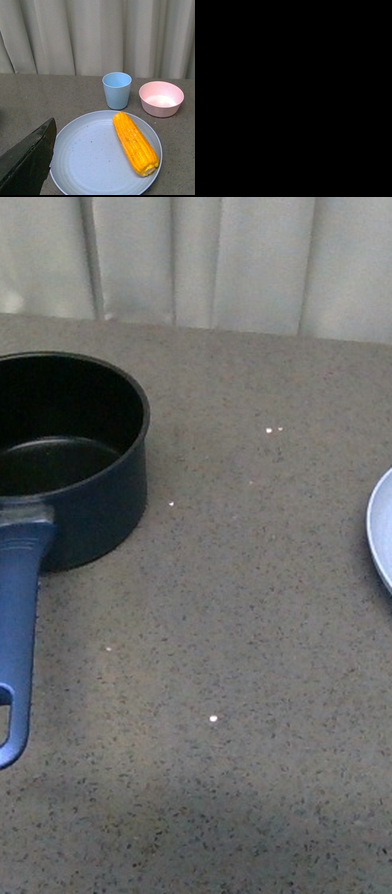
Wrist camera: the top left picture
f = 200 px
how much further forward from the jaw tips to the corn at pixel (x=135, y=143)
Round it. Around 19 cm forward.
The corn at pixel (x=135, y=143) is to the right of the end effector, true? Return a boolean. True
